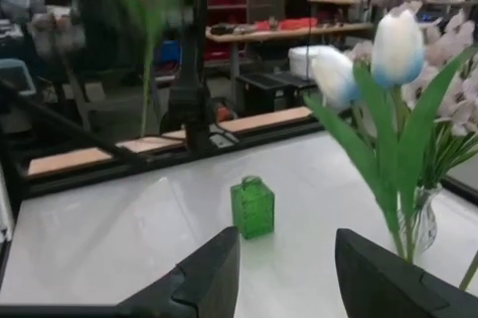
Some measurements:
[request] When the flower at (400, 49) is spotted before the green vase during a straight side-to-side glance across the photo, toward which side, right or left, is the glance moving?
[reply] left
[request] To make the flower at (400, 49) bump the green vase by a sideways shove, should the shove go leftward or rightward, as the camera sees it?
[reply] leftward
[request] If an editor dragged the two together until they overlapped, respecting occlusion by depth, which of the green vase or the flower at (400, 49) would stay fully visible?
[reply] the flower
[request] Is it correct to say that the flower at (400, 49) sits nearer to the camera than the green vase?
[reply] yes
